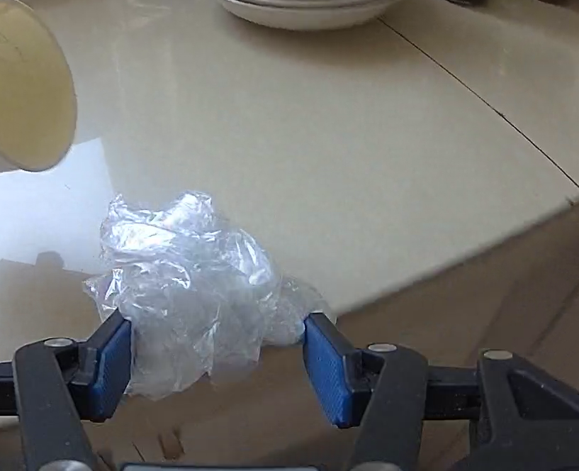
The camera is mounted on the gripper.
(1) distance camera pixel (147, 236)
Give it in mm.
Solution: 145 mm.
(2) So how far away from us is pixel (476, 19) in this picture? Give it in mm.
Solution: 424 mm or so.
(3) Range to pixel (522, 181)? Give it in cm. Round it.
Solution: 29 cm, roughly.
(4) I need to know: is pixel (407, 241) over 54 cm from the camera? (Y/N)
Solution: N
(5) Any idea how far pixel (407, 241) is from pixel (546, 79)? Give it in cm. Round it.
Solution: Somewhere around 22 cm.
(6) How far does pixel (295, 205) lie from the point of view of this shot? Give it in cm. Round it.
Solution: Roughly 27 cm.
